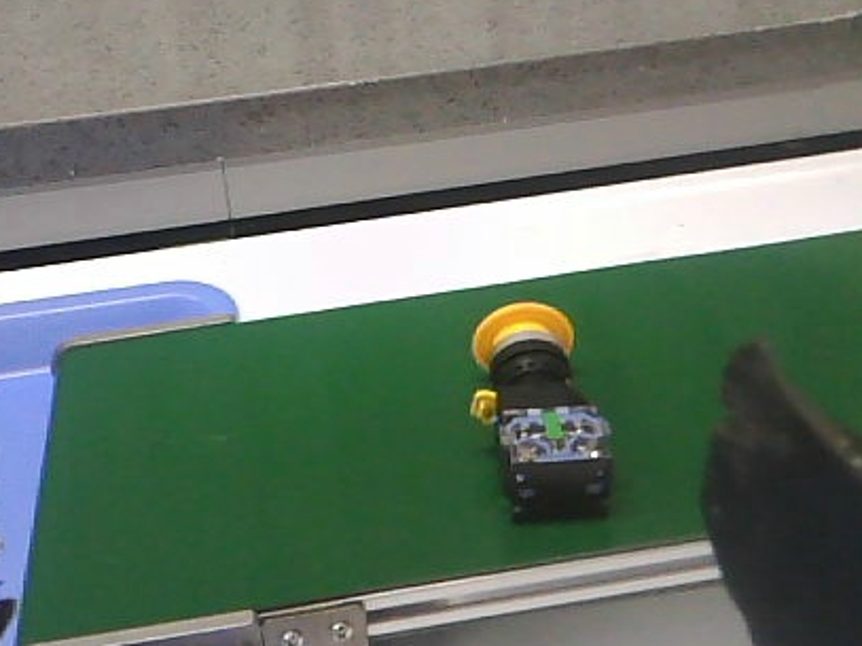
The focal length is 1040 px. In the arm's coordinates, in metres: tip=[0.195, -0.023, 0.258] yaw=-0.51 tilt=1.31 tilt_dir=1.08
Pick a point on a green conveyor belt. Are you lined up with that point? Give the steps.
Green conveyor belt: pixel (286, 460)
Where the gripper would land if lowered straight down: below the image
Error right in the image ≈ -0.029 m
Error up in the image ≈ 0.184 m
Image right, in the arm's axes = (cos(yaw), sin(yaw)) = (cos(-0.51), sin(-0.51)) = (0.873, -0.488)
Image up, in the arm's axes = (-sin(yaw), cos(yaw)) = (0.488, 0.873)
Move = error right · image right + error up · image up = -0.029 · (0.873, -0.488) + 0.184 · (0.488, 0.873) = (0.064, 0.175) m
Goal = tip + move = (0.195, -0.023) + (0.064, 0.175) = (0.259, 0.152) m
Length of the move = √(0.064² + 0.175²) = 0.186 m
Lined up (within 0.02 m)? 0.186 ≥ 0.02, so no
